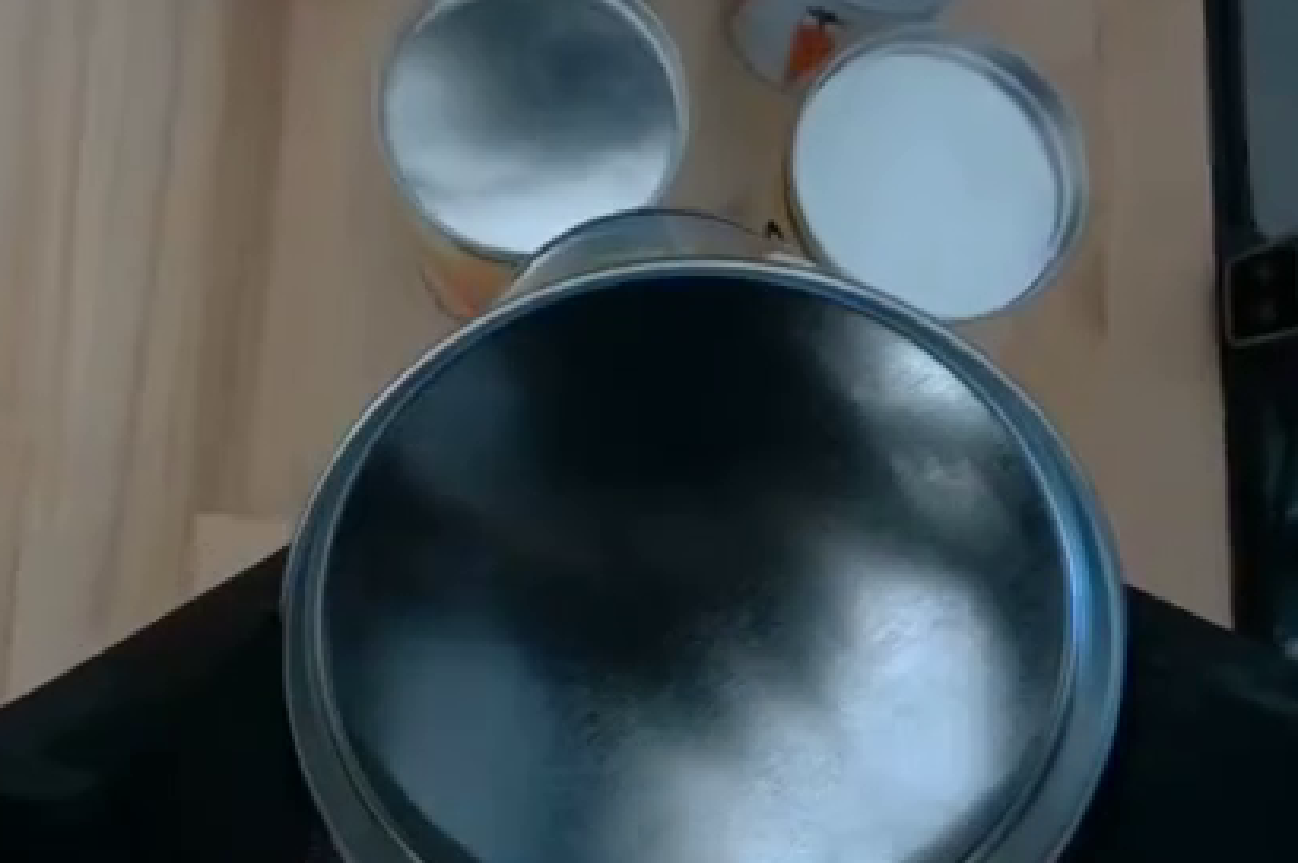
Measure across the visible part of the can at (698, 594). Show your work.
Actual span ≈ 6.7 cm
Edges: (284, 594), (1121, 594)
Span in the image = 1121 − 284 = 837 px
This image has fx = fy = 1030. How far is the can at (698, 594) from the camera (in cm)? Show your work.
Distance = focal length × actual span / span in the image = 1030 × 6.7 / 837 = 8.2 cm
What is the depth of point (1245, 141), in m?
0.514
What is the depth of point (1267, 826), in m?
0.067
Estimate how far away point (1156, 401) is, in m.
0.486
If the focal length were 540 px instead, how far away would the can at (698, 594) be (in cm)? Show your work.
Distance = focal length × actual span / span in the image = 540 × 6.7 / 837 = 4.3 cm
